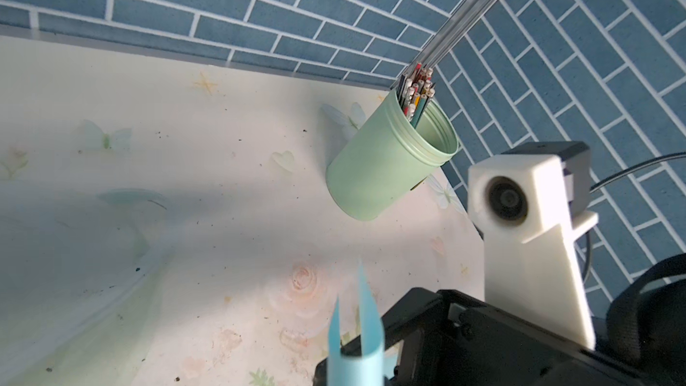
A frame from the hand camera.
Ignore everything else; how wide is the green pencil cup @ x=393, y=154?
Roughly 9.6 centimetres.
